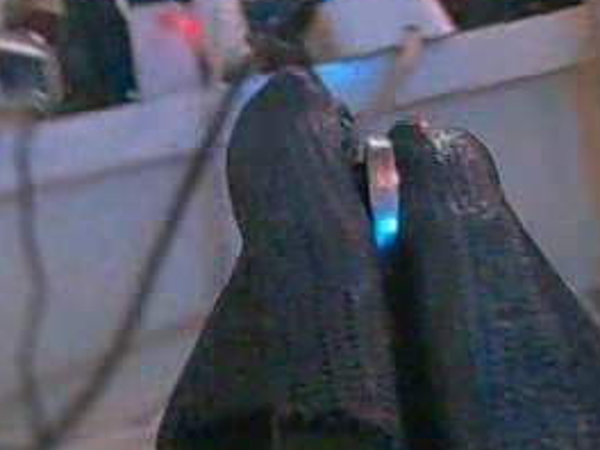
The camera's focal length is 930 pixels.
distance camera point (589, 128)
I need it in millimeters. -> 566 millimeters.
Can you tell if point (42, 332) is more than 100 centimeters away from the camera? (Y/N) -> N.
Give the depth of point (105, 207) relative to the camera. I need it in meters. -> 0.536 meters.
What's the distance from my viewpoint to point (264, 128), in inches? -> 3.7 inches.
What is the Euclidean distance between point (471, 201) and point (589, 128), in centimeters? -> 51.6 centimeters.
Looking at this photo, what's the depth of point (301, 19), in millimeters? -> 551 millimeters.
